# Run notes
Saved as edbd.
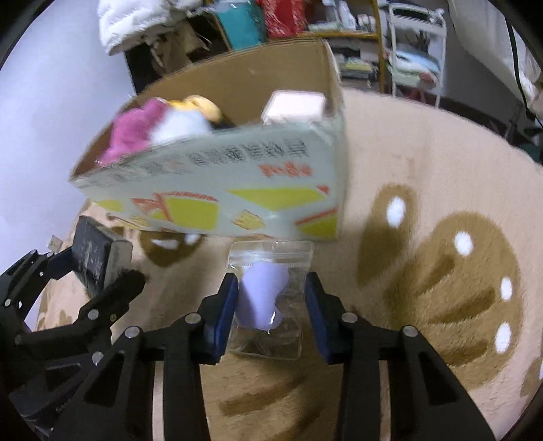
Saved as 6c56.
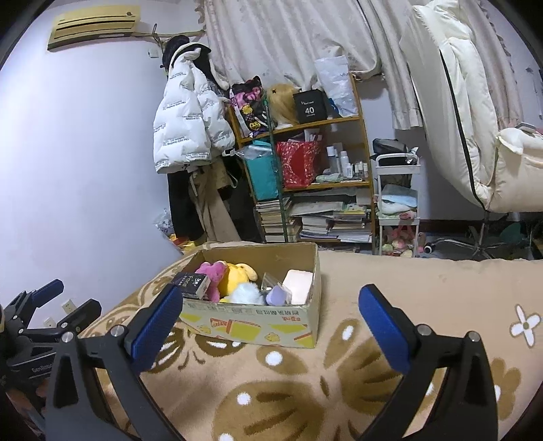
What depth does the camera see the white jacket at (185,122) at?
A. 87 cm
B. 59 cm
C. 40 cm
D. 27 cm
A.
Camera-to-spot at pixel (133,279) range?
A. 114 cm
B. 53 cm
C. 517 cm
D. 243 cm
A.
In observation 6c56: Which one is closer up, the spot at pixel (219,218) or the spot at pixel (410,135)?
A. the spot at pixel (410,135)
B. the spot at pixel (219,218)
A.
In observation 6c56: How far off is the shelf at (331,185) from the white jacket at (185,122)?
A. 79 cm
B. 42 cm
A.
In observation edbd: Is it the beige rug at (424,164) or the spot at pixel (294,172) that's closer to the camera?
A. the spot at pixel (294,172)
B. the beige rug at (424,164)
A.
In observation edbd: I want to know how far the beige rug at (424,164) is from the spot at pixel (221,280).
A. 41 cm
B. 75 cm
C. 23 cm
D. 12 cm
C.
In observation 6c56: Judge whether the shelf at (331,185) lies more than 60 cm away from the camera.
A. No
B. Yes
B.
